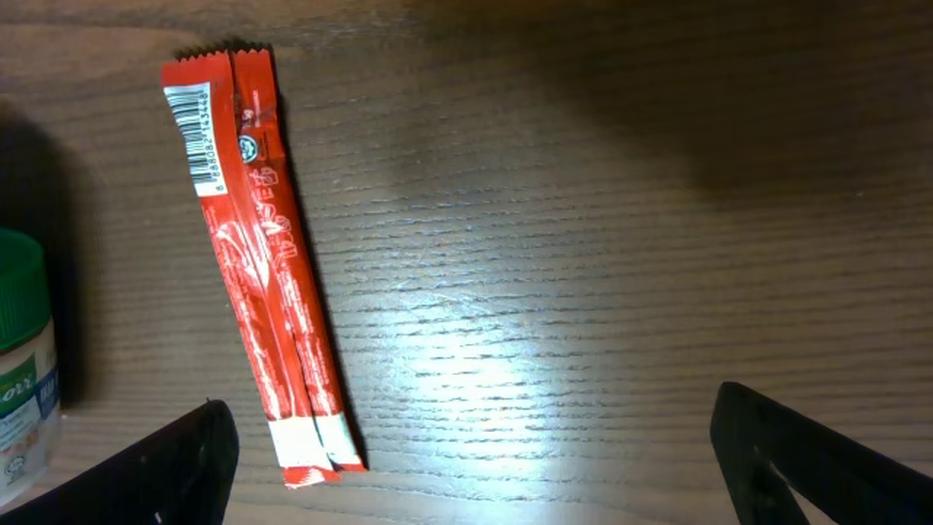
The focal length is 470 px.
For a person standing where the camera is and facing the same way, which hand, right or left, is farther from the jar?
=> right
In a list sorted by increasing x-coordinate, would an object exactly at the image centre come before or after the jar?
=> after
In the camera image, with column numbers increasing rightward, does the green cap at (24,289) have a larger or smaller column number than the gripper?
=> smaller
